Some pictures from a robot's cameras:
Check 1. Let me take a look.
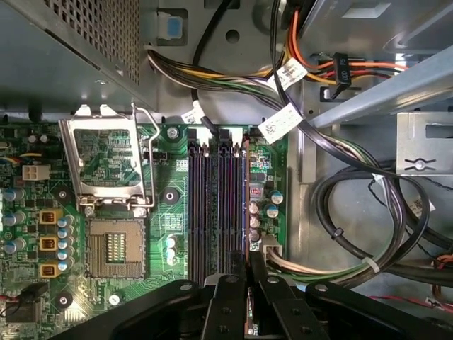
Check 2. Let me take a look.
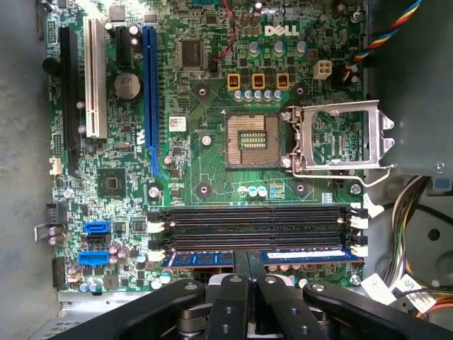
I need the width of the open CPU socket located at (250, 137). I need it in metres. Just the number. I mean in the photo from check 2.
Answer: 0.041
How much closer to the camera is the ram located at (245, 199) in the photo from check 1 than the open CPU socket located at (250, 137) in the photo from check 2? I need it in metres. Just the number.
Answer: 0.030
